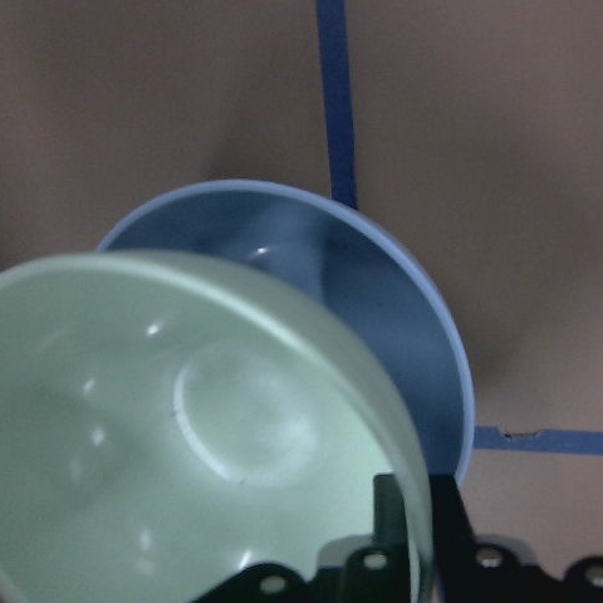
Query: how far forward along the gripper's axis is the blue bowl at (388,295) relative to the finger tips
A rough figure will do. Tell me briefly.
Result: About 0.06 m.
Query: What move in the plane normal to the approach direction makes the tool tip face the blue bowl at (388,295) head-on? A rough figure will do. Tell me briefly.
Result: It needs 0.01 m left and 0.05 m up.
